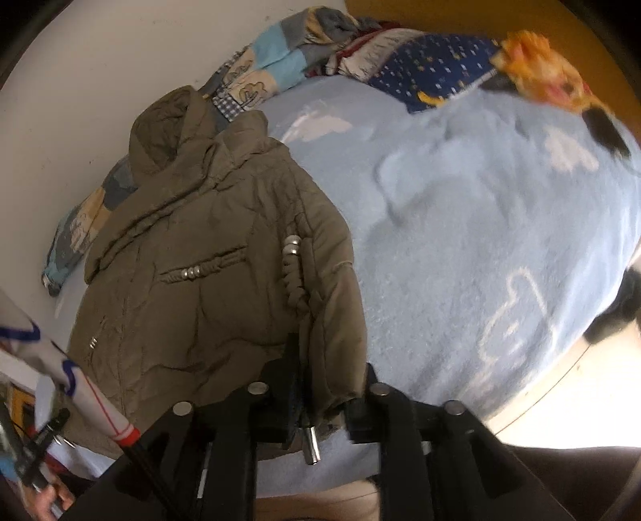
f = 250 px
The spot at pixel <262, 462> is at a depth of 160 millimeters.
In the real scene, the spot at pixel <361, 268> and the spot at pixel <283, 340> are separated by 84 millimeters, point to point.
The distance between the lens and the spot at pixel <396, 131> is 292 millimeters.
